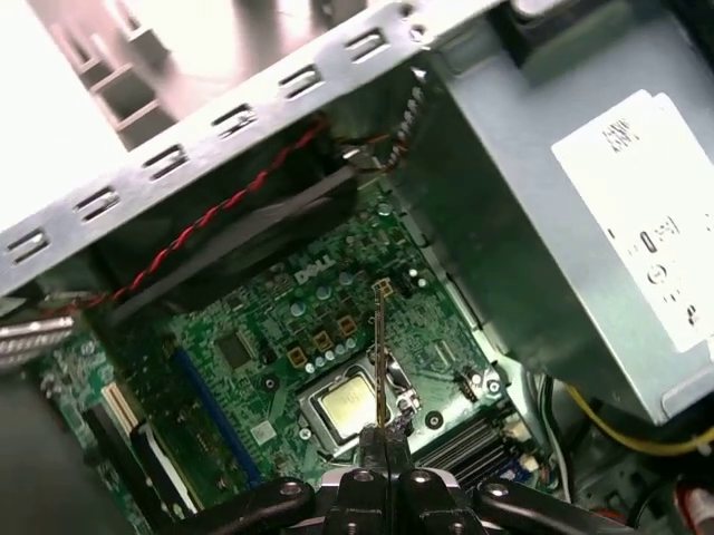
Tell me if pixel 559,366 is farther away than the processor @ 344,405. no
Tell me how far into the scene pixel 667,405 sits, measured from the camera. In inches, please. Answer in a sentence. The camera sees pixel 667,405 at a depth of 5.5 inches.
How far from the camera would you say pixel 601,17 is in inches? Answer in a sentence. The distance from the camera to pixel 601,17 comes out to 5.4 inches.
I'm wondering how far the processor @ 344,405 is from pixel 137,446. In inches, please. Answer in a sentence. The vector from pixel 137,446 to the processor @ 344,405 has a length of 4.6 inches.
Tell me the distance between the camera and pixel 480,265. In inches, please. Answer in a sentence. The camera sees pixel 480,265 at a depth of 8.5 inches.
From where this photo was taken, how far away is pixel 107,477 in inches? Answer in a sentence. Measured from the camera, pixel 107,477 is 10.7 inches away.
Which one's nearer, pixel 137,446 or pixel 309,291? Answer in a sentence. Depth-wise, of pixel 137,446 and pixel 309,291, the nearer is pixel 137,446.
